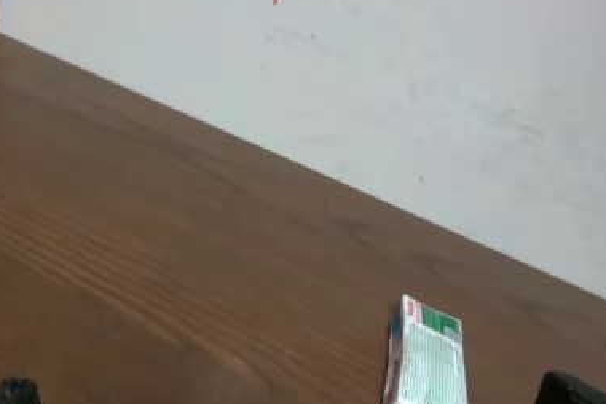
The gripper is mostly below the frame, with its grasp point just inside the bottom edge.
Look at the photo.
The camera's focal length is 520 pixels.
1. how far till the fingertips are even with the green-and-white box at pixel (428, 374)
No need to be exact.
19 cm
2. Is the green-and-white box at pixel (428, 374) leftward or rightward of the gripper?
Right
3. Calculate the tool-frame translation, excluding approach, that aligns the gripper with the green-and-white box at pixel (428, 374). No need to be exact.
10 cm to the right / 17 cm down
